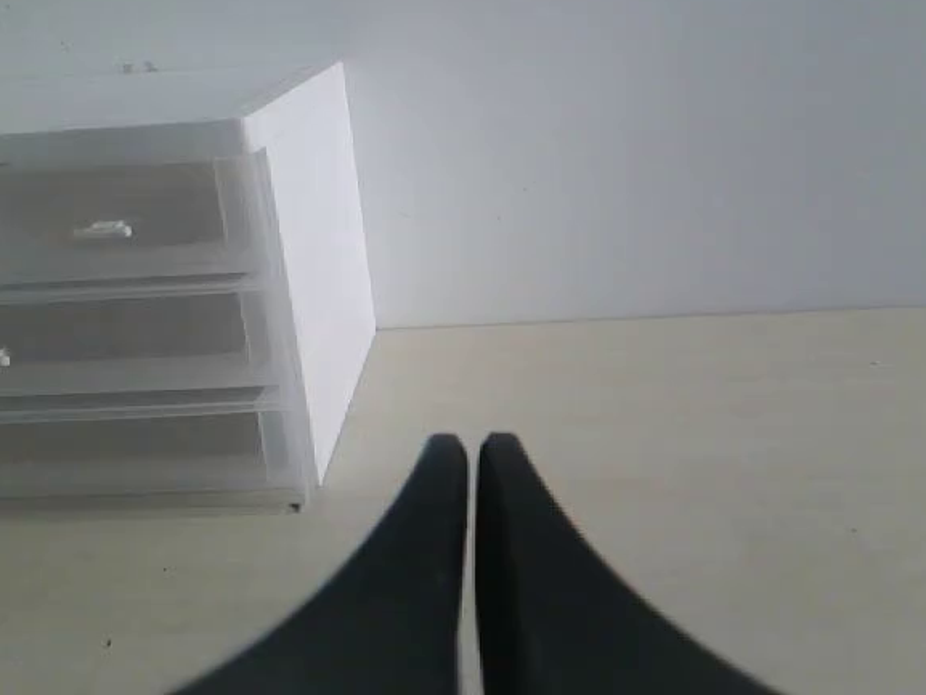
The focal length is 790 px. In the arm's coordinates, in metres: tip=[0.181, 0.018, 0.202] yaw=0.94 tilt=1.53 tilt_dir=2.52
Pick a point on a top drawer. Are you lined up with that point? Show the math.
Top drawer: at (108, 222)
Where the gripper would land if lowered straight down: below the image
Gap right in the image ≈ -0.204 m
Gap up in the image ≈ 0.312 m
Image right, in the arm's axes = (cos(yaw), sin(yaw)) = (cos(0.94), sin(0.94)) = (0.590, 0.808)
Image up, in the arm's axes = (-sin(yaw), cos(yaw)) = (-0.808, 0.590)
Move = gap right × image right + gap up × image up = -0.204 × (0.590, 0.808) + 0.312 × (-0.808, 0.590) = (-0.372, 0.019) m
Target = tip + move = (0.181, 0.018) + (-0.372, 0.019) = (-0.191, 0.037) m
Distance to move = √((-0.372)² + 0.019²) = 0.372 m
Lined up (within 0.02 m)? 0.372 ≥ 0.02, so no
